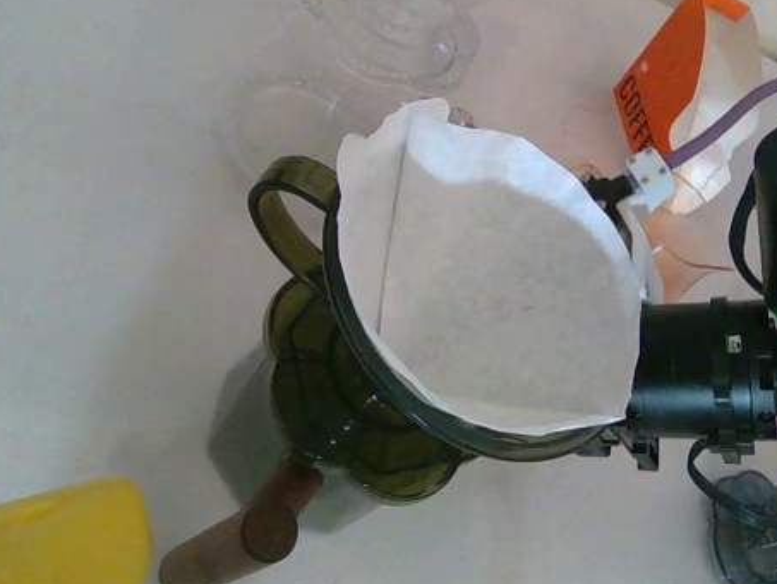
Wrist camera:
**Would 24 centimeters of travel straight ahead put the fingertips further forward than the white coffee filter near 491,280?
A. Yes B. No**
A

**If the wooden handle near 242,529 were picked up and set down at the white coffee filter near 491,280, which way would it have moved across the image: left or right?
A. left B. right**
B

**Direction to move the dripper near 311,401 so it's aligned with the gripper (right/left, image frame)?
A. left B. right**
B

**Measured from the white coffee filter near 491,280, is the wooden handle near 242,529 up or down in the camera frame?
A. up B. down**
B

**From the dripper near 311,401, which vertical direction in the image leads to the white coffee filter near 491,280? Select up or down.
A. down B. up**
B

